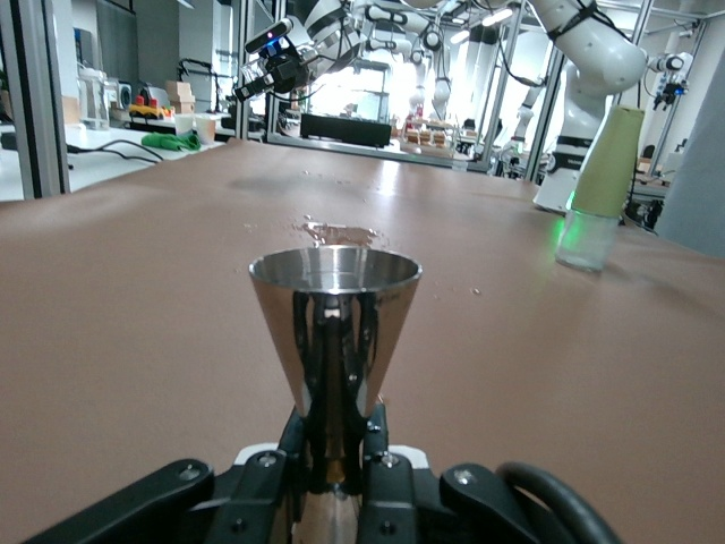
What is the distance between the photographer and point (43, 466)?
20.8 cm

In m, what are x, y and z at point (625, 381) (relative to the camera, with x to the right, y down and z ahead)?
(0.217, 0.087, 0.363)

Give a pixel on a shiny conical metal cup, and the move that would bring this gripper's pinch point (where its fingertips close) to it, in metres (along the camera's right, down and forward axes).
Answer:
[334,328], offset (0.003, -0.050, -0.063)

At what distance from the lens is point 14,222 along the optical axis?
508 millimetres

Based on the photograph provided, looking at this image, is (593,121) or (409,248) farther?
(593,121)

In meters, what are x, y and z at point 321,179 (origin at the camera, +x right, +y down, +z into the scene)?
(-0.112, -0.243, 1.099)

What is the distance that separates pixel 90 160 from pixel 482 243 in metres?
0.881

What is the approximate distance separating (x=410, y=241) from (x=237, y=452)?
486mm

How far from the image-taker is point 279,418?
26.3 cm

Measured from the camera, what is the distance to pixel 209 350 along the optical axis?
0.319m

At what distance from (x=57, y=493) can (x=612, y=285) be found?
2.098 ft

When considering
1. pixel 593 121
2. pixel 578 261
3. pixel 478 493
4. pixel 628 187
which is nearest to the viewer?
pixel 478 493

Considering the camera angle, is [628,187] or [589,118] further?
[589,118]

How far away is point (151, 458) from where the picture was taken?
222mm

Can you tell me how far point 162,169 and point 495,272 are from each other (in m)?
0.746

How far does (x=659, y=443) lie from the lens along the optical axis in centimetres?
29.1

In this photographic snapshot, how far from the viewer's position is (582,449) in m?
0.275

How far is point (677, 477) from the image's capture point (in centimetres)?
26.2
